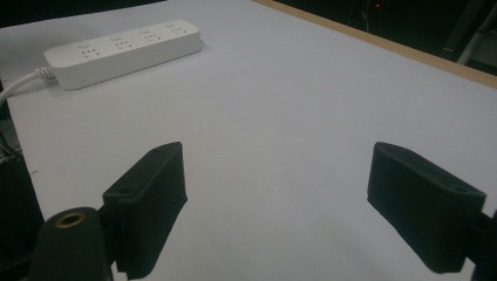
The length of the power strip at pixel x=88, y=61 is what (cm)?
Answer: 19.4 centimetres
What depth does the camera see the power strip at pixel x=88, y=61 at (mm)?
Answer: 310 millimetres
